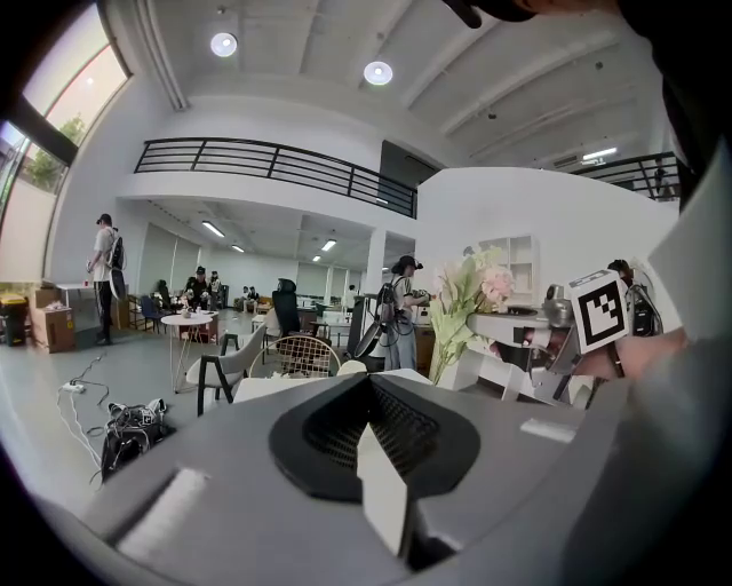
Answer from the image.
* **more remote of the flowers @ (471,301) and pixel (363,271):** Pixel (363,271).
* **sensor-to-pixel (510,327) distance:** 0.15 meters.
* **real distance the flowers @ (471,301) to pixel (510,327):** 0.06 meters.
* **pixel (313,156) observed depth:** 2.81 meters.
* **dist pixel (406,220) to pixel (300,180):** 2.27 meters.
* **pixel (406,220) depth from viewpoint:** 3.48 meters.
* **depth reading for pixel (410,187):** 3.61 meters.
